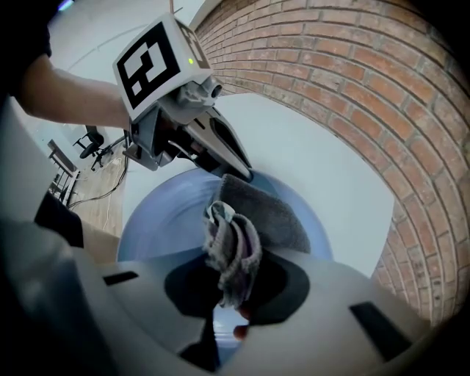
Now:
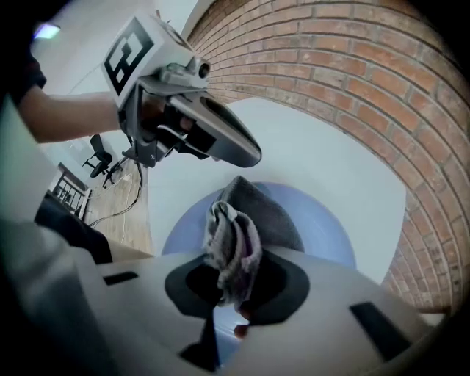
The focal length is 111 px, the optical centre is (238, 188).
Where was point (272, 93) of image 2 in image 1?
[269, 91]
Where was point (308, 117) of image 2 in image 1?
[301, 117]
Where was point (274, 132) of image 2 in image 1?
[263, 126]
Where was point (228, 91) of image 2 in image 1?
[228, 85]
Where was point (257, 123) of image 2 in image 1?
[248, 116]
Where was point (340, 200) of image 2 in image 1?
[321, 198]
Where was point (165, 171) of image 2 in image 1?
hidden
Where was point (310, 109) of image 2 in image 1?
[304, 110]
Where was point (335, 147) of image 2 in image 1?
[324, 147]
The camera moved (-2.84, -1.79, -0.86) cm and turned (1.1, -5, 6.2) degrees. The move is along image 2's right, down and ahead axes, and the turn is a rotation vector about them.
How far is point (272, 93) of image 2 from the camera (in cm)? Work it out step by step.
Match in image 1: (269, 91)
Lens distortion: too large to triangulate
Depth ≈ 43.7 cm
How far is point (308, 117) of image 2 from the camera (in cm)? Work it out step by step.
Match in image 1: (301, 117)
Lens distortion: too large to triangulate
Depth ≈ 34.5 cm
